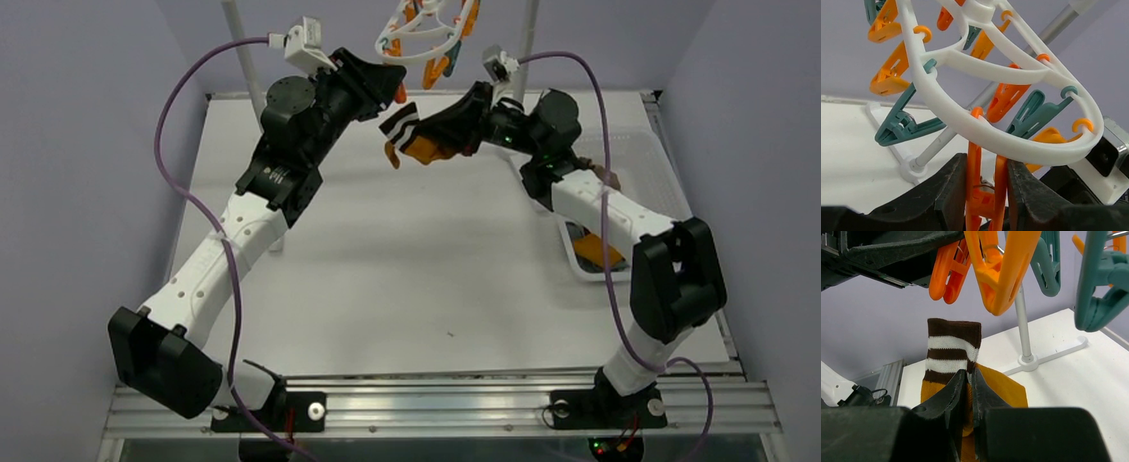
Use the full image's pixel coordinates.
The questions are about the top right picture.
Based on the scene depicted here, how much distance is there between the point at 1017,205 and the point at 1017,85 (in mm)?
115

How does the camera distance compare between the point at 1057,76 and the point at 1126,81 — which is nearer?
the point at 1057,76

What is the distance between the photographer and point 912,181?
0.602 meters

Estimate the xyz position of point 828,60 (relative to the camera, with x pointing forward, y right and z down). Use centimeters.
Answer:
(54.4, -28.4, -10.6)

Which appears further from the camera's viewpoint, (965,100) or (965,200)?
(965,100)

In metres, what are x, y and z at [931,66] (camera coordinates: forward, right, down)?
(0.153, -0.024, -0.027)

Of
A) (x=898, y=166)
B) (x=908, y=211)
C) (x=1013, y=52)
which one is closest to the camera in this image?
(x=908, y=211)

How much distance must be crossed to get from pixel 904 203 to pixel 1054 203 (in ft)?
0.148

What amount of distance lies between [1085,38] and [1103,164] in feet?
2.147

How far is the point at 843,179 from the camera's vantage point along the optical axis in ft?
1.685

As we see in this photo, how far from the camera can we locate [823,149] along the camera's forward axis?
0.527 meters

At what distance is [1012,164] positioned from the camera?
0.398 feet

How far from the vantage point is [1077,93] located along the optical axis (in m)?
0.189

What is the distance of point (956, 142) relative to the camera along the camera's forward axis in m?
0.788

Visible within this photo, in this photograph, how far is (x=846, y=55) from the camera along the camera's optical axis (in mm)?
552

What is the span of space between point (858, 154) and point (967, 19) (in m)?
0.455

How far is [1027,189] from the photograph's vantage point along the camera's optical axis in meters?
0.090

